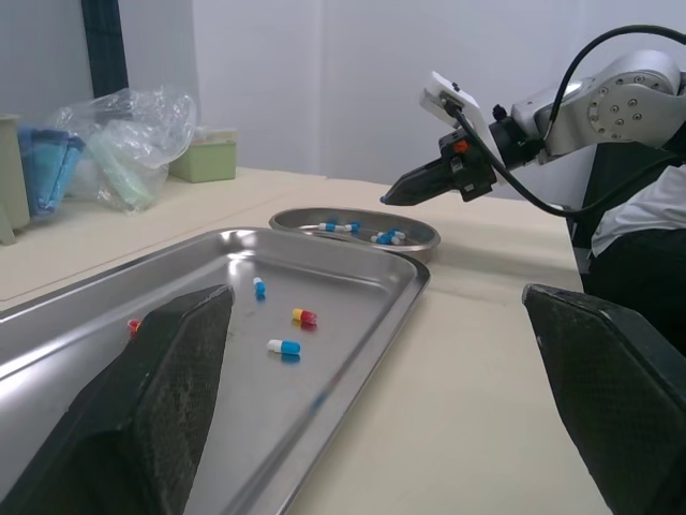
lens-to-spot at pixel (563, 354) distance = 3.2 in.
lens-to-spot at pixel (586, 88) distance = 13.5 in.
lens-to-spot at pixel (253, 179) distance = 29.7 in.
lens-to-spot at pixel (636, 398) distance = 2.5 in.
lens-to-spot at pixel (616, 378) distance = 2.6 in.
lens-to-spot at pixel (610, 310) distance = 2.8 in.
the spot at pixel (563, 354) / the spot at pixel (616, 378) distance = 0.6 in.
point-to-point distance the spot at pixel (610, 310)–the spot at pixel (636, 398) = 0.6 in.
